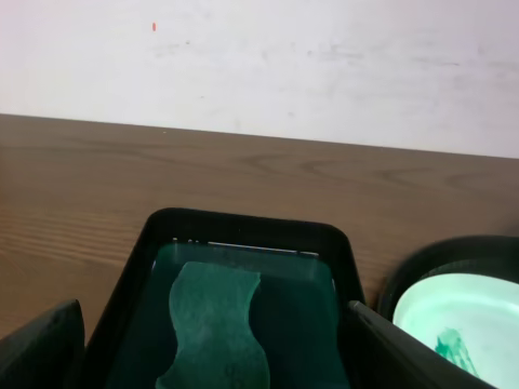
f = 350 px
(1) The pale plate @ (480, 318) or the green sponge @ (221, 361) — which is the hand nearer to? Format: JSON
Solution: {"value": "green sponge"}
